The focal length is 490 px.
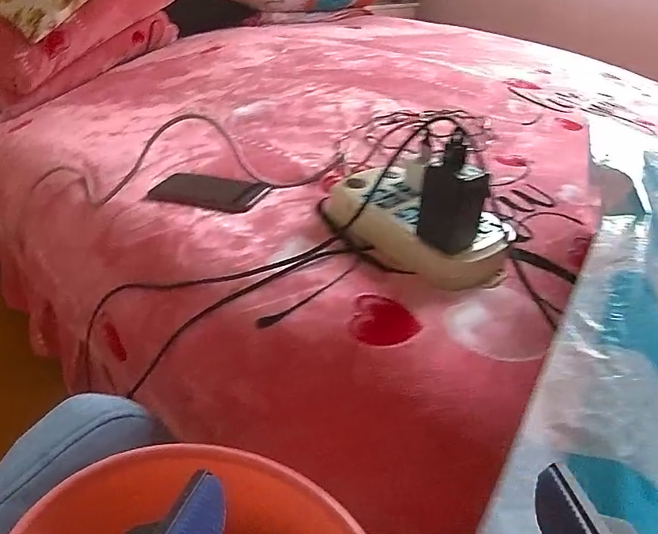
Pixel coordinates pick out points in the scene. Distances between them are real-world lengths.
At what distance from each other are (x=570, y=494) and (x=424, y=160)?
0.405 m

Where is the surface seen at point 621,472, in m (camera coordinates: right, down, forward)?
(0.104, 0.070, 0.137)

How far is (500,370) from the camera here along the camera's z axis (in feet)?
0.995

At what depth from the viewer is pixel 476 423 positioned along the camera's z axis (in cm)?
27.0

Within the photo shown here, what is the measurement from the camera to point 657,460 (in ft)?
0.462

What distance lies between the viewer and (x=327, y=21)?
1.746 meters

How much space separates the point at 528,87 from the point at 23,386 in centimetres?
127.2

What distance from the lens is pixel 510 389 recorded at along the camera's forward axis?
288 mm

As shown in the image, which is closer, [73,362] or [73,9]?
[73,362]

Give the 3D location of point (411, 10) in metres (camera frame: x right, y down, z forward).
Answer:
(0.440, -1.537, 2.551)

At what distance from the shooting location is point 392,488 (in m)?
0.267

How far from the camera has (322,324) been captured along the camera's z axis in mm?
343

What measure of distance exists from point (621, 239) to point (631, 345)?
9.0 cm

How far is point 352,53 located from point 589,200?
83.3 centimetres

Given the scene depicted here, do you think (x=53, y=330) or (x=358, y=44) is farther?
(x=358, y=44)

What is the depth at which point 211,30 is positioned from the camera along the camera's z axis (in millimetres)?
1640

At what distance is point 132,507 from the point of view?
231 mm

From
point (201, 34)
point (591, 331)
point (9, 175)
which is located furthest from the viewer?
point (201, 34)

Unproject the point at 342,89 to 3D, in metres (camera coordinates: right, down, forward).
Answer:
(0.020, -0.345, 0.894)

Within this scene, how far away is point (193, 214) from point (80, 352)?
0.281 metres

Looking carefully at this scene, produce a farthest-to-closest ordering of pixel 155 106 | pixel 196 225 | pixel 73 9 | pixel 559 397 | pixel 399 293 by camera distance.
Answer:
pixel 73 9
pixel 155 106
pixel 196 225
pixel 399 293
pixel 559 397

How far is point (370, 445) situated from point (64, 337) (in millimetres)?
541

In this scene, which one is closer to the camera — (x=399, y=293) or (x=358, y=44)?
(x=399, y=293)
